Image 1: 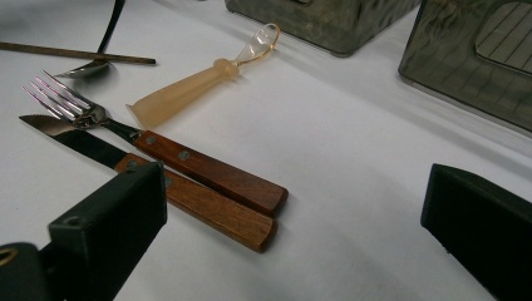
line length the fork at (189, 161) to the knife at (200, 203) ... 2.8 centimeters.
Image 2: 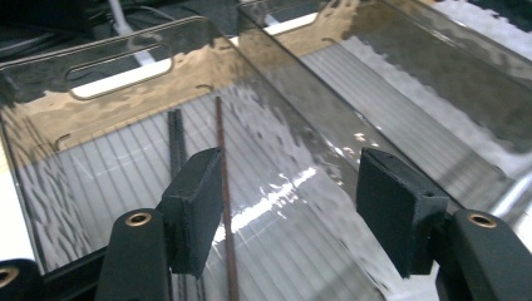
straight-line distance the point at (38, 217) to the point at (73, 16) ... 131.8 centimeters.
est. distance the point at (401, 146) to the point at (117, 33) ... 154.2 centimeters.
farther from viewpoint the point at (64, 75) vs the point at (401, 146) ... The point at (401, 146).
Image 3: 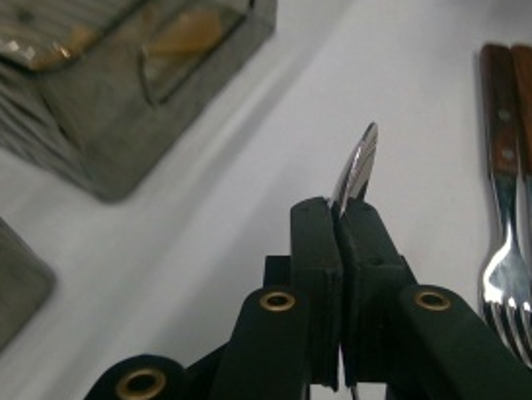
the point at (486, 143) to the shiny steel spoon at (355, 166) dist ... 13.9 centimeters.
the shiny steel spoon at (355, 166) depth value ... 11.8 centimeters.
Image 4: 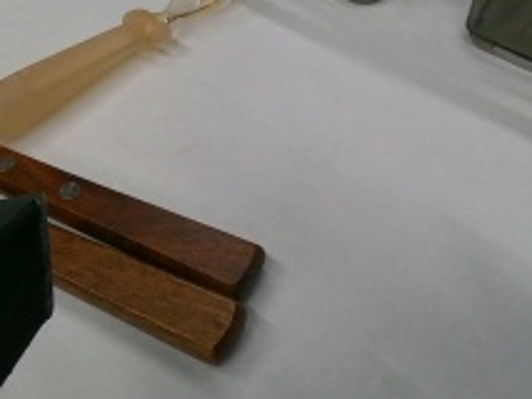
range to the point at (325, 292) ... 14.4 centimeters.
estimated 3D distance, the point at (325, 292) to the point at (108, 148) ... 8.8 centimeters.
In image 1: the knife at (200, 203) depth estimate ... 12.9 centimeters.
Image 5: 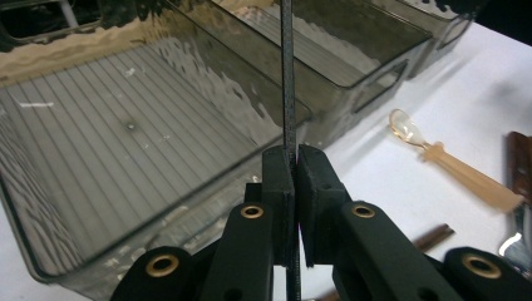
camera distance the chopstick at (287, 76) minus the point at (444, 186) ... -13.7 centimeters.
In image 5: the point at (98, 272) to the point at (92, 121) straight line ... 17.3 centimeters.
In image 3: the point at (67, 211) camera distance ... 19.1 centimeters.
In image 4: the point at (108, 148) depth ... 18.0 centimeters.
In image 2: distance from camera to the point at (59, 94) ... 20.6 centimeters.
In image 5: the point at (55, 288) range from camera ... 16.3 centimeters.
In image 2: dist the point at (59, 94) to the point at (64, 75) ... 1.7 centimeters.
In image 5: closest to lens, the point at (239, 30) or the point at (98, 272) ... The point at (98, 272).
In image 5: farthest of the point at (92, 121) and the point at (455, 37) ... The point at (455, 37).
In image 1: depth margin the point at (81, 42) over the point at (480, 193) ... 19.6 centimeters.
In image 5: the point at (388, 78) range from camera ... 26.7 centimeters.
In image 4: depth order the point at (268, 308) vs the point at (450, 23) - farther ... The point at (450, 23).
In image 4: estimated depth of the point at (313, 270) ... 14.8 centimeters.
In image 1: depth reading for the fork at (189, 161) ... 14.7 centimeters.
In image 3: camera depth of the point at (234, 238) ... 18.7 centimeters.
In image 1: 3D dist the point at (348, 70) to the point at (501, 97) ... 9.0 centimeters.
